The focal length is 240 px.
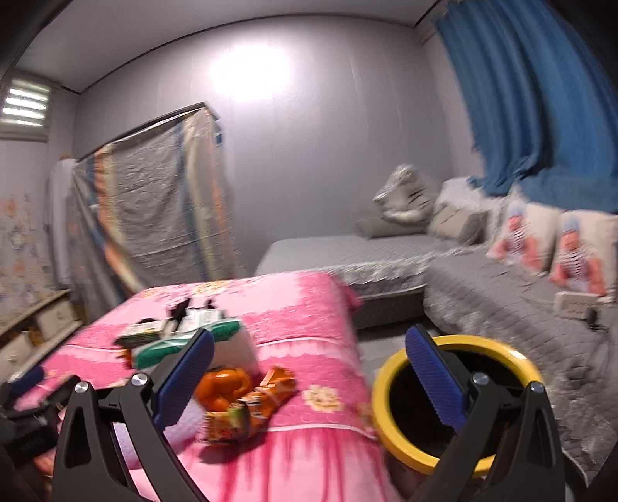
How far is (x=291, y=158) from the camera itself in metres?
1.94

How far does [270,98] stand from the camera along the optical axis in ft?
5.85

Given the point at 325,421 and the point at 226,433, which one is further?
the point at 325,421

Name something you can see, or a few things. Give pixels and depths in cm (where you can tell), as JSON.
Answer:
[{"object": "yellow-rimmed bin", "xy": [412, 405]}, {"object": "crumpled orange snack wrapper", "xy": [251, 406], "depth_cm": 20.8}]

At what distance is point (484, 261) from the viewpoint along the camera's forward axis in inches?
38.35

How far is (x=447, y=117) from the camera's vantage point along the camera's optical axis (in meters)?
1.86

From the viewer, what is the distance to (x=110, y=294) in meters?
1.52

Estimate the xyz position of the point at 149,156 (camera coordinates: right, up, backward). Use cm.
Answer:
(-118.4, 79.5, -133.9)

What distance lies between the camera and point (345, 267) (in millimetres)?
1202

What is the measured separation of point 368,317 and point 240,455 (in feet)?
3.82

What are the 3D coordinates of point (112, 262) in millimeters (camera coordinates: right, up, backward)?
(-1631, 7, -1477)

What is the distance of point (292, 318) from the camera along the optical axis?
1.486 ft

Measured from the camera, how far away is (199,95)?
169.6 cm

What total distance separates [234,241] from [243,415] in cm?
161.0

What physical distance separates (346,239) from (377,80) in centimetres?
168.7

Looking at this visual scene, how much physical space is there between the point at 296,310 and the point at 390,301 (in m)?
0.88

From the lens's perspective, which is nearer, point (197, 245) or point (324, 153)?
point (197, 245)

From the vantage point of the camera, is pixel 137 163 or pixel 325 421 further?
pixel 137 163
